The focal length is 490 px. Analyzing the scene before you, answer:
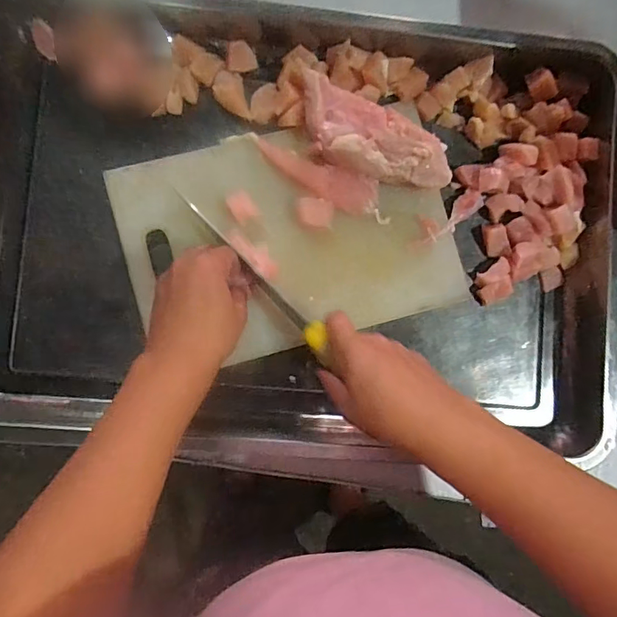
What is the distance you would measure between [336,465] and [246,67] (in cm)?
38.1

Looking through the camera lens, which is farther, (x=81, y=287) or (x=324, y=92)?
(x=81, y=287)

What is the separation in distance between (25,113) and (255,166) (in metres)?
0.212

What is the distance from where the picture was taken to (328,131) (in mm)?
426

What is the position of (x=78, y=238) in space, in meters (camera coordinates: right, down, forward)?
(-0.221, -0.067, 0.471)

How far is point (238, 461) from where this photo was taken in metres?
0.443

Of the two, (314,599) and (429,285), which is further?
(429,285)

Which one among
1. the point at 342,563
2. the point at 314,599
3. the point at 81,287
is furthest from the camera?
the point at 81,287

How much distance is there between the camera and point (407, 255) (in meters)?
0.455

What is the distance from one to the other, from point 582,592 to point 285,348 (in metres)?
0.278

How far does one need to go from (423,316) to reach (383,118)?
18.6 centimetres

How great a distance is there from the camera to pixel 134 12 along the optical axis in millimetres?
454

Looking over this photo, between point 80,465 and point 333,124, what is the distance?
0.329 metres

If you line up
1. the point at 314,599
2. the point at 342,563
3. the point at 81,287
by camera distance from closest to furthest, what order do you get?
the point at 314,599 < the point at 342,563 < the point at 81,287

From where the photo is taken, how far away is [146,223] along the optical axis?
447 millimetres

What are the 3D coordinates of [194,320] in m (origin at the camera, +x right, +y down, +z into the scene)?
(-0.083, 0.009, 0.355)

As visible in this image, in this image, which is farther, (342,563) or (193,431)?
(193,431)

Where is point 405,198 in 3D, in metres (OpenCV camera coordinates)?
(0.091, -0.104, 0.459)

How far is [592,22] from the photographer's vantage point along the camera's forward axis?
0.476 m

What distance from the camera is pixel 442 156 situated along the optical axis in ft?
1.415

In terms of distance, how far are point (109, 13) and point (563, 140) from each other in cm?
43.8

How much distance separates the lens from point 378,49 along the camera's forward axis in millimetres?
460

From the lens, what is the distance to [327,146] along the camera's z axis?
0.430 metres
